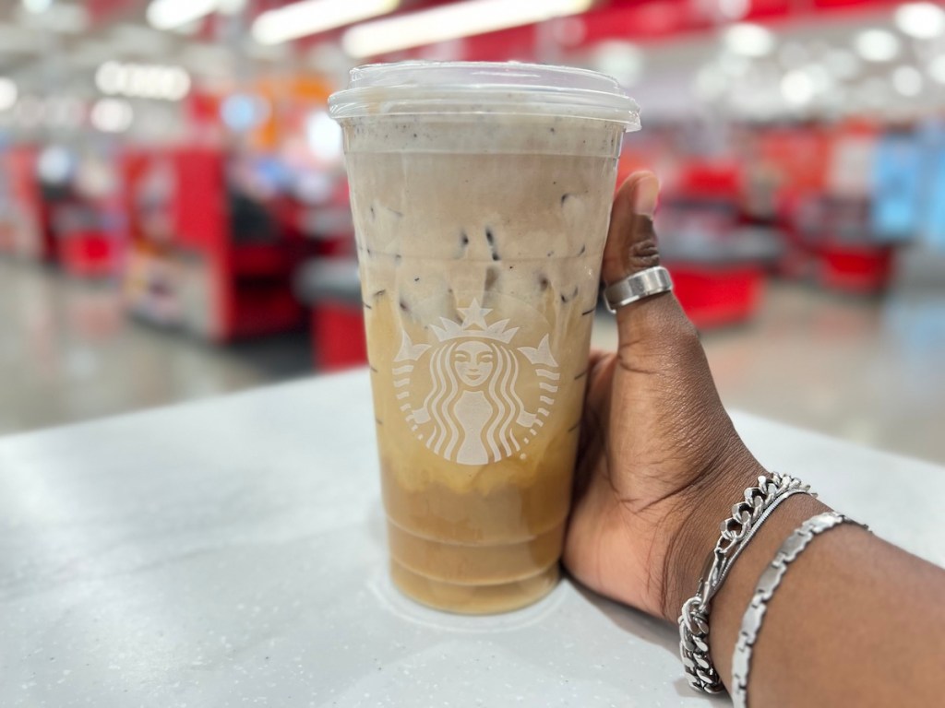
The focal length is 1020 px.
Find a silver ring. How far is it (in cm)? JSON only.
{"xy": [637, 287], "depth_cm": 35.9}
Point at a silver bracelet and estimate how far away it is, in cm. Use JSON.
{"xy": [720, 571], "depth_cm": 31.9}
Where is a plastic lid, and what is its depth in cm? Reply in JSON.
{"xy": [484, 89], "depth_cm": 30.8}
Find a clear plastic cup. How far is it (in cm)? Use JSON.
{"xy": [480, 307], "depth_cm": 32.4}
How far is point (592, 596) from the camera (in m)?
0.373
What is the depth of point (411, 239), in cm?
32.4
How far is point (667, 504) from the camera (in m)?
0.351
